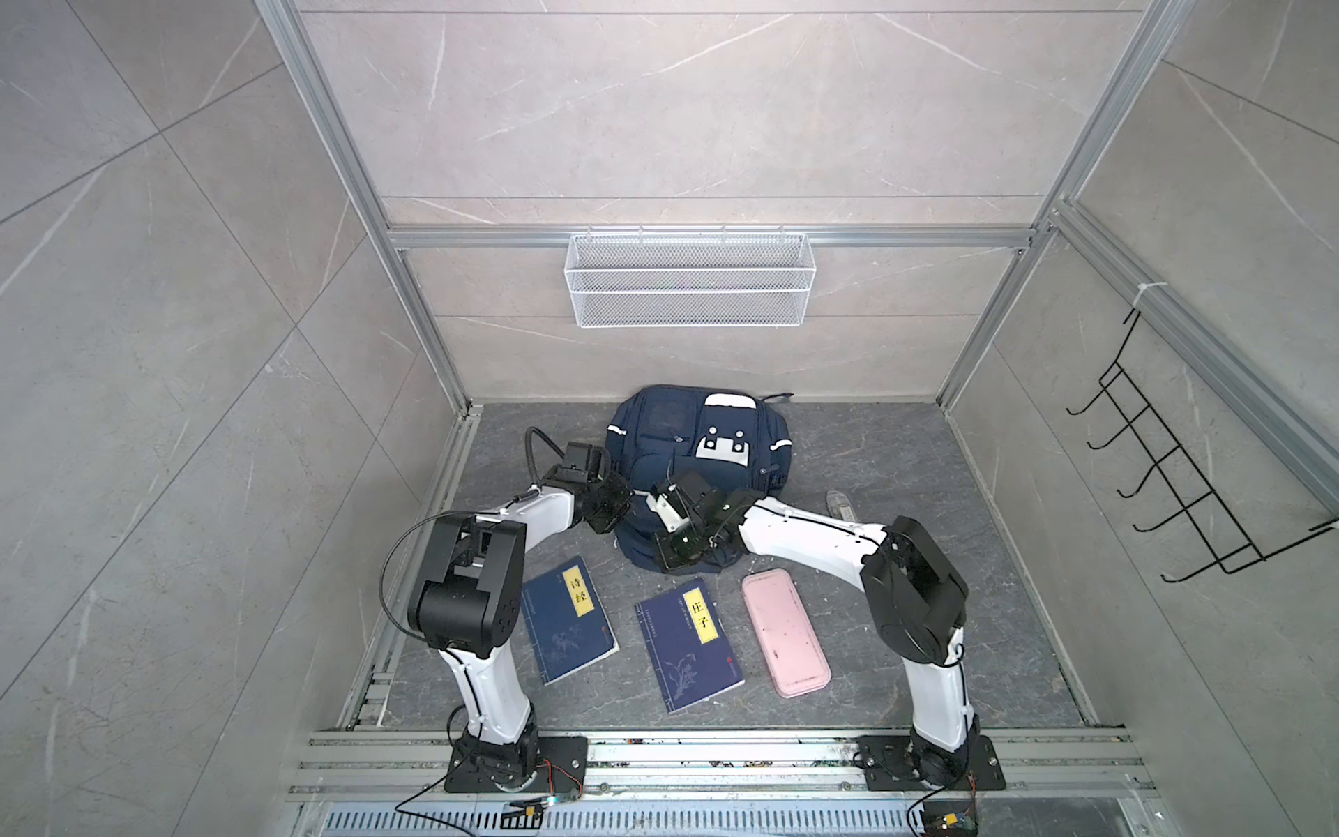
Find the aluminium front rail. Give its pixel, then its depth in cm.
(582, 778), 73.8 cm
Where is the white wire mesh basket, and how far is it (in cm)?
(694, 286), 90.1 cm
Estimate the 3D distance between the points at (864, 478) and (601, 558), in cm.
57.7
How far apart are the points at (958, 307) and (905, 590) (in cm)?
79.7
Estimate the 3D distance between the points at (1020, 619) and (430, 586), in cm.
95.1
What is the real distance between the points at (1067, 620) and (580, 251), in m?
1.105
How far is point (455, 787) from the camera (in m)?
0.734
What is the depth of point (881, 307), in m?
1.075
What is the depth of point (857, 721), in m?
0.793
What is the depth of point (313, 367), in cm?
77.8
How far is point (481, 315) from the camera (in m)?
1.089
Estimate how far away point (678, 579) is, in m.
0.942
